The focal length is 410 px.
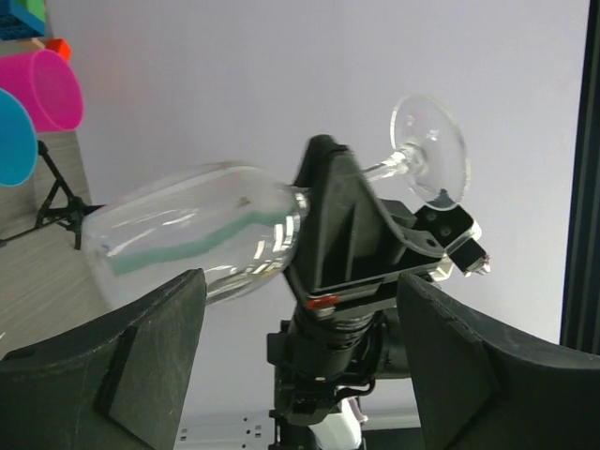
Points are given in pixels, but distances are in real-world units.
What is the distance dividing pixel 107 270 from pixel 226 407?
0.868 m

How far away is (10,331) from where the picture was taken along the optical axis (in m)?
0.549

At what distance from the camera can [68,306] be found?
67.3cm

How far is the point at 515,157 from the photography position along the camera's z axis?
760 mm

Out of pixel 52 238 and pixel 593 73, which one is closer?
pixel 52 238

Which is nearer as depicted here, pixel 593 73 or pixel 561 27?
pixel 561 27

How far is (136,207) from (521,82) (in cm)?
76.6

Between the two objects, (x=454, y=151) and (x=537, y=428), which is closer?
(x=537, y=428)

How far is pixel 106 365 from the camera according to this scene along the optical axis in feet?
0.249

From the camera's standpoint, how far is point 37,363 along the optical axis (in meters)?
0.063

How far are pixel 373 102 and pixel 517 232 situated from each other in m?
0.389

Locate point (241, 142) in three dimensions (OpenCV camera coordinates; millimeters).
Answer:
(-110, -155, 768)

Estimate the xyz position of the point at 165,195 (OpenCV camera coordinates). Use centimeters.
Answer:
(-5.8, -1.3, 17.7)

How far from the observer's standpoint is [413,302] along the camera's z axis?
0.405 feet

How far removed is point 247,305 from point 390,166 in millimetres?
692

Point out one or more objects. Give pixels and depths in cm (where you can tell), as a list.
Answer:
- glass bowl [199,234]
- small black tripod [50,211]: 61.7 cm

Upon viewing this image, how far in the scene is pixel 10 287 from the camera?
0.556 metres

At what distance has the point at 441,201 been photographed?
230 mm
